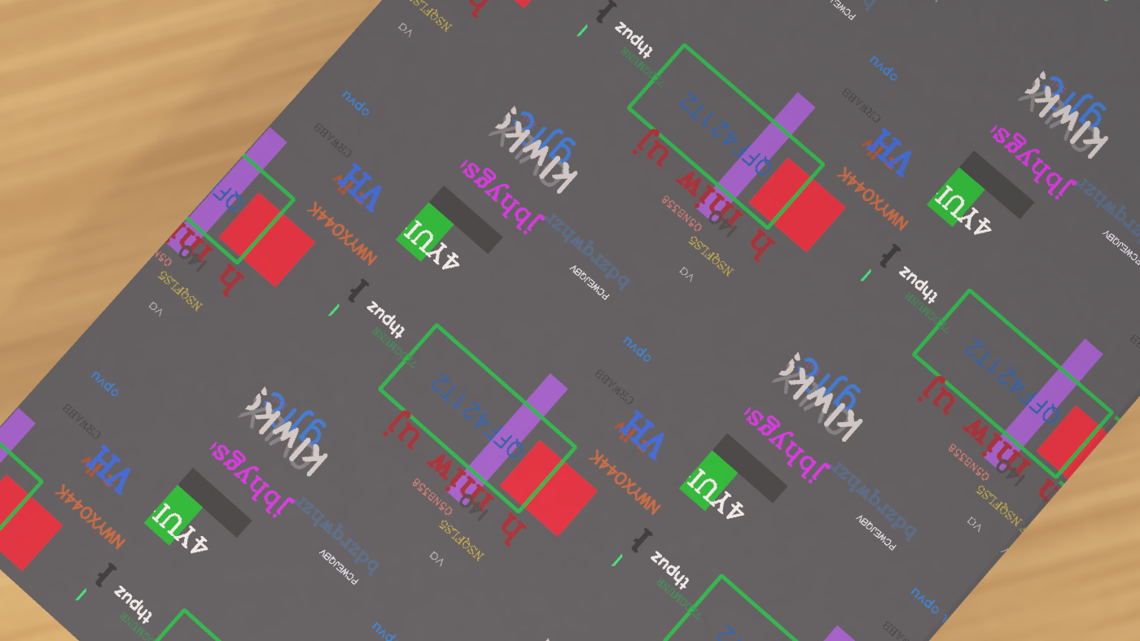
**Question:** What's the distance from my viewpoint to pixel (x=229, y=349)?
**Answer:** Approximately 29.4 cm

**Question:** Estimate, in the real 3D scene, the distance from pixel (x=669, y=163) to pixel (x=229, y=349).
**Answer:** Approximately 7.9 cm

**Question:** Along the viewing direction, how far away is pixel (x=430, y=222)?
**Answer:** Approximately 29.5 cm

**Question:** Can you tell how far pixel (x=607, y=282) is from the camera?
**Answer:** Approximately 29.4 cm

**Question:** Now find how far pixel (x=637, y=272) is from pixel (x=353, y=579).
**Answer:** Approximately 6.9 cm

